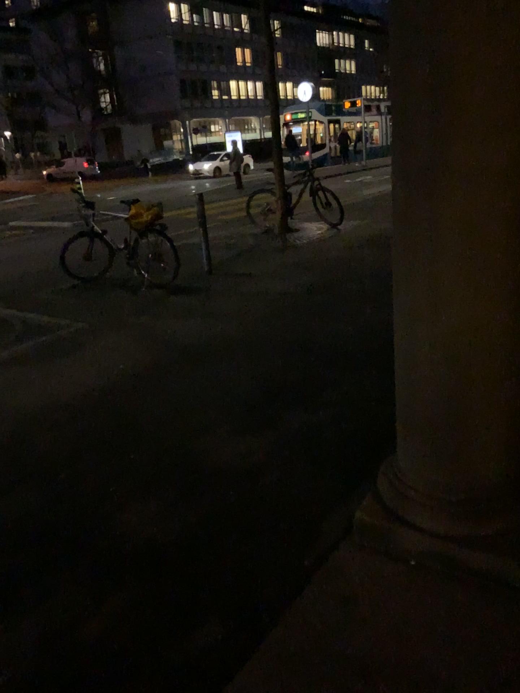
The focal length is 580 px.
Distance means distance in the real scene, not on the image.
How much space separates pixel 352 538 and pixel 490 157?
136 centimetres

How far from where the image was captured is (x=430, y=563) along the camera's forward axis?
1.91 metres

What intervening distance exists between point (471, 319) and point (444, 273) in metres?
0.16

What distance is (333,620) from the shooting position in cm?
176

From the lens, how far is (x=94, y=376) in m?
4.02

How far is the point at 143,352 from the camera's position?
4.39m

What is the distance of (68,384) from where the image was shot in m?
3.92

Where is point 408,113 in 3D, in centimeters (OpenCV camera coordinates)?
(42, -63, 160)

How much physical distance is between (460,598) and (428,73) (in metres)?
1.54

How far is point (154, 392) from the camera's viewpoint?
12.0ft

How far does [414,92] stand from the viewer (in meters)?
1.57

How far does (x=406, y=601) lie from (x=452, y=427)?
559mm

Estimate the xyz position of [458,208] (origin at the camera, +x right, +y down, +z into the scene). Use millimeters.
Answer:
(554, -363, 1609)

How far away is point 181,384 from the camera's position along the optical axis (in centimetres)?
372

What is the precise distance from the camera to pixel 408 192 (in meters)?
1.68

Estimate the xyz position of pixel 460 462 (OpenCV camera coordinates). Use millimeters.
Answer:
(657, 405, 1885)
